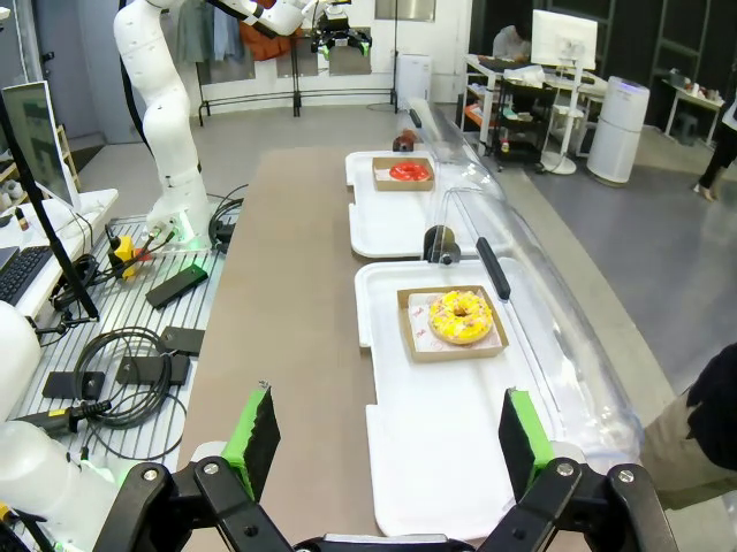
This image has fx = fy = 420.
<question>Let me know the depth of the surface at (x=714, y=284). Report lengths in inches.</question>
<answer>Around 80.9 in</answer>
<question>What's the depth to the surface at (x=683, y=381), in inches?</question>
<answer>Around 60.4 in</answer>
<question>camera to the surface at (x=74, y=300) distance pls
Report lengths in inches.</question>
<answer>Around 32.9 in</answer>
